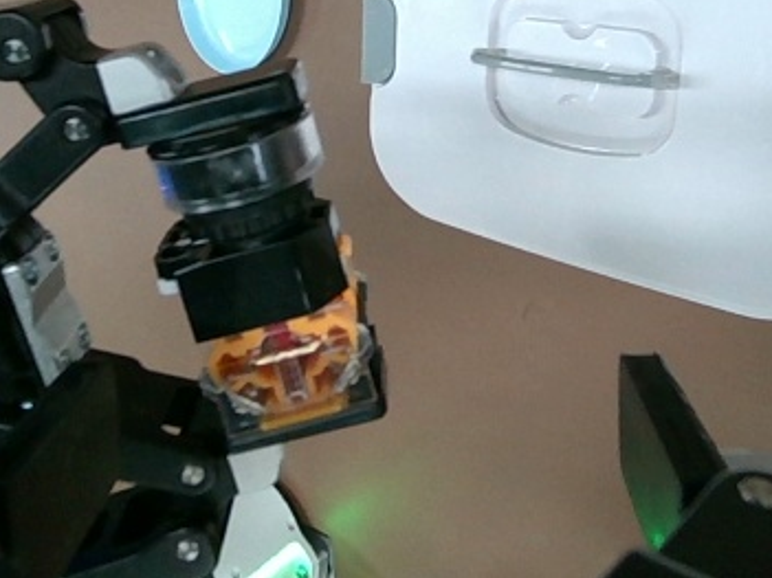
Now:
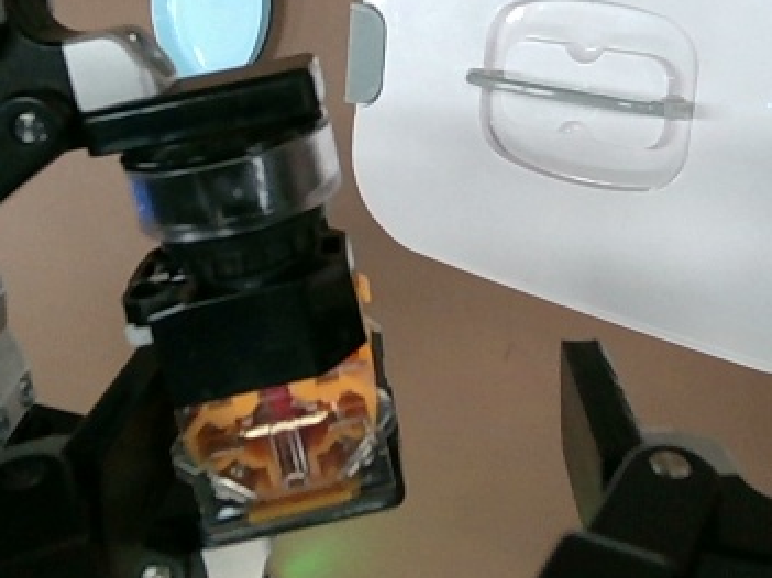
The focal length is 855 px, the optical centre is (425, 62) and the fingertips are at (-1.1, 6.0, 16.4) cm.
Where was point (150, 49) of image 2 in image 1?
[167, 61]
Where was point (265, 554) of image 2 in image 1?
[278, 458]
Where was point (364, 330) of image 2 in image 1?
[346, 278]
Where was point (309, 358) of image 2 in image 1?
[302, 300]
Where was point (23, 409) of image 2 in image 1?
[82, 351]
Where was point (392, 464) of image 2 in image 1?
[373, 383]
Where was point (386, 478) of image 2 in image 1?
[368, 393]
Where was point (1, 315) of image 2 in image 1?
[60, 277]
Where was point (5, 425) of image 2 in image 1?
[69, 361]
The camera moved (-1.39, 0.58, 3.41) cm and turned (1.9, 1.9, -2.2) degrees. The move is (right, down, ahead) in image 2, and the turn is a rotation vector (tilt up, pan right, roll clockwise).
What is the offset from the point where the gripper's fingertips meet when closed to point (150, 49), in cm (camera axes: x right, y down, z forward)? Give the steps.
Same point in image 1: (167, 61)
Lens distortion: small
Corrected for the turn = (167, 61) rotated by (-1.9, -1.9, 2.2) degrees = (135, 79)
Parallax in y = 79 − 49 = 30 px
Pixels from centre = 79 − 62 = 17 px
Depth = (focal length × move down − pixels from centre × move ahead) ÷ parallax = (855 × 0.58 − 17 × 3.41) ÷ 30 = (495.9 − 57.97) ÷ 30 = 437.93 ÷ 30 = 14.6 cm
Right of the camera = (x − centre x) × depth ÷ focal length = (150 − 425) × 14.6 ÷ 855 = -4.7 cm
Down from the camera = (y − centre y) × depth ÷ focal length = (49 − 62) × 14.6 ÷ 855 = -0.2 cm
From the fingertips = (right, down, depth) − fingertips = (-4.7, -0.2, 14.6) − (-1.1, 6.0, 16.4) = (-3.6, -6.2, -1.8) cm
Between the fingers? no
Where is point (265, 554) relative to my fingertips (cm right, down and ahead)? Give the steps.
Same point in image 1: (278, 458)
Lens distortion: small
Corrected for the turn = (278, 458) rotated by (-1.9, -1.9, 2.2) degrees = (230, 489)
Parallax in y = 489 − 554 = -65 px
Pixels from centre = 489 − 62 = 427 px
Depth = (focal length × move down − pixels from centre × move ahead) ÷ parallax = (855 × 0.58 − 427 × 3.41) ÷ (-65) = (495.9 − 1456.07) ÷ (-65) = -960.17 ÷ (-65) = 14.8 cm
Right of the camera = (x − centre x) × depth ÷ focal length = (265 − 425) × 14.8 ÷ 855 = -2.8 cm
Down from the camera = (y − centre y) × depth ÷ focal length = (554 − 62) × 14.8 ÷ 855 = 8.5 cm
From the fingertips = (right, down, depth) − fingertips = (-2.8, 8.5, 14.8) − (-1.1, 6.0, 16.4) = (-1.7, 2.5, -1.6) cm
Between the fingers? no
